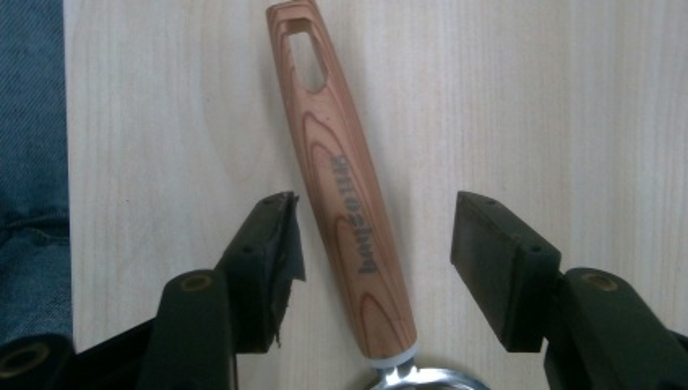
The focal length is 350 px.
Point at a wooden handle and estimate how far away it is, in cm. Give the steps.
Location: (344, 202)
Opposite edges: (307, 193), (375, 173)
Size in the image = √((375 − 307)² + (193 − 173)²) = 71 px
Real size ≈ 2.4 cm
Distance = focal length × real size / size in the image = 350 × 2.4 / 71 = 11.8 cm
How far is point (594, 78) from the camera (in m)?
0.139
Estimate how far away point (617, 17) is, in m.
0.137
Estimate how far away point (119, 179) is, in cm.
13.3
